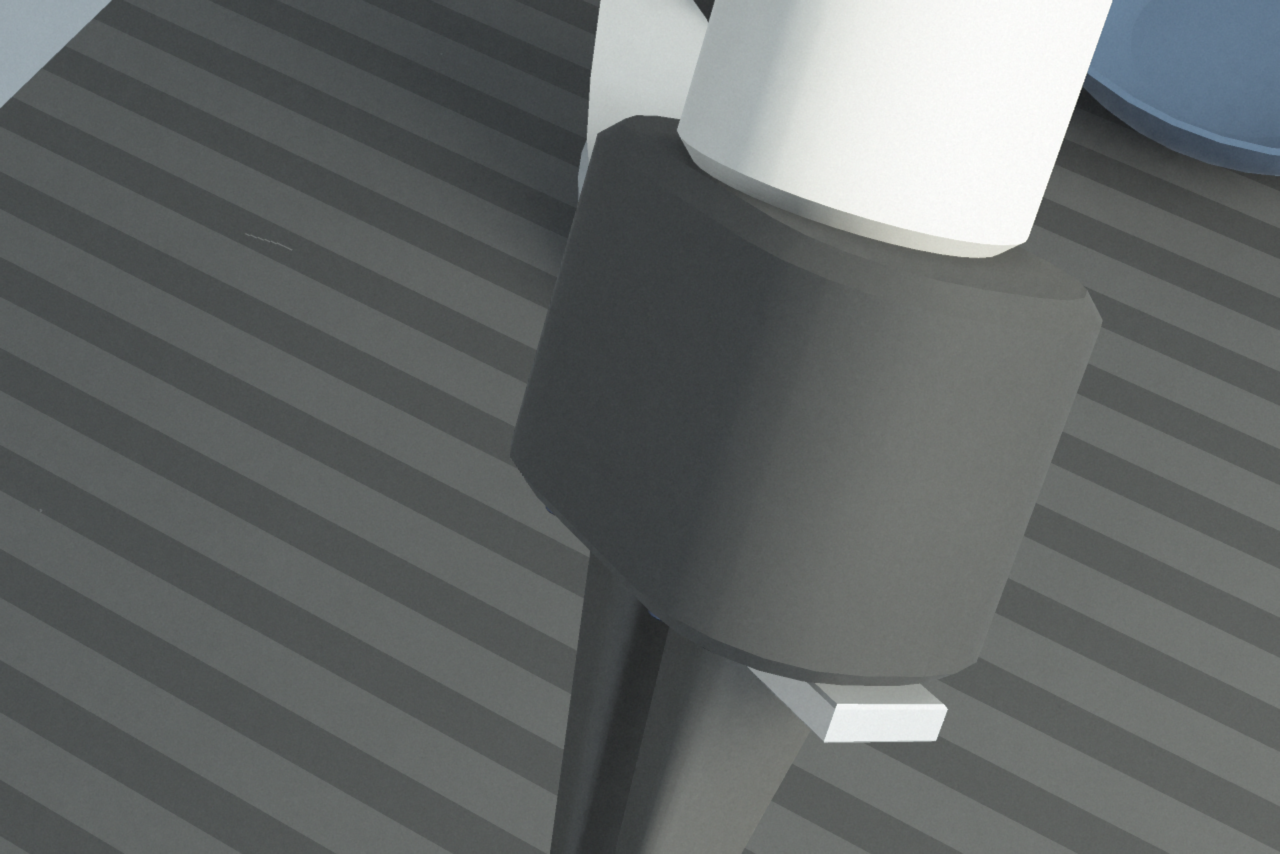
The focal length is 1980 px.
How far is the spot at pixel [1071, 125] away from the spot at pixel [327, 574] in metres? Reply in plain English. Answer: The segment joining the spot at pixel [1071, 125] and the spot at pixel [327, 574] has a length of 0.311 m.
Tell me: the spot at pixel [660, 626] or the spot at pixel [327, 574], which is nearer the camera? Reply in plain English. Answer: Between the spot at pixel [660, 626] and the spot at pixel [327, 574], the one that comes first in depth is the spot at pixel [660, 626].
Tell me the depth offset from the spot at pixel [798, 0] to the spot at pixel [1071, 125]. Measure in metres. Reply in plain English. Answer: Measured from the camera, the spot at pixel [1071, 125] sits behind the spot at pixel [798, 0] by 0.446 m.
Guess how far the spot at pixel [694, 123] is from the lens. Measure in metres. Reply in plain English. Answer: Measured from the camera, the spot at pixel [694, 123] is 0.276 m away.
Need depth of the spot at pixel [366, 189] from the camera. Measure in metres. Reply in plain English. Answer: The camera is separated from the spot at pixel [366, 189] by 0.679 m.
